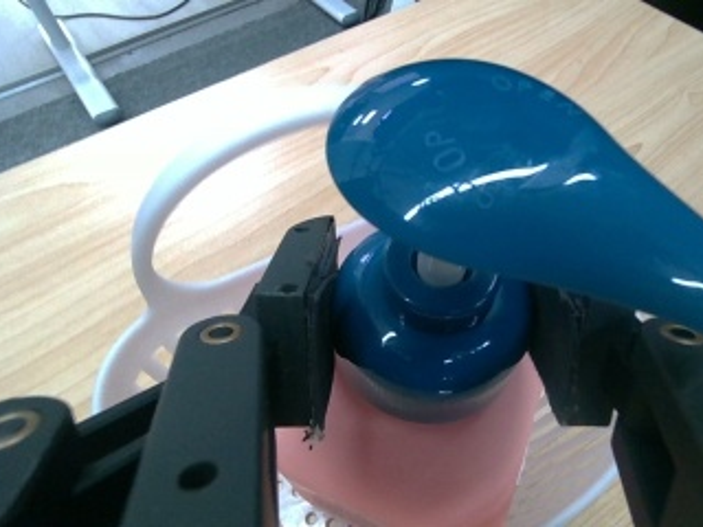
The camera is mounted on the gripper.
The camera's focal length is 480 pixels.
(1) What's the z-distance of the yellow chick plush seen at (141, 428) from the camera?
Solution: No yellow chick plush in view
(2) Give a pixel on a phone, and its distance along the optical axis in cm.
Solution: Phone not found
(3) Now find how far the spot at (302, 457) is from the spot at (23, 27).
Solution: 190.1 centimetres
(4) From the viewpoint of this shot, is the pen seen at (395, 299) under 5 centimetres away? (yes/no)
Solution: Pen not found
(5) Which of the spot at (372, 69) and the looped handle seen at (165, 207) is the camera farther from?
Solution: The spot at (372, 69)
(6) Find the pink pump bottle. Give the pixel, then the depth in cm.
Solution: (422, 462), 9.2 centimetres
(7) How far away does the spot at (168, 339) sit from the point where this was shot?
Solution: 13.5 centimetres
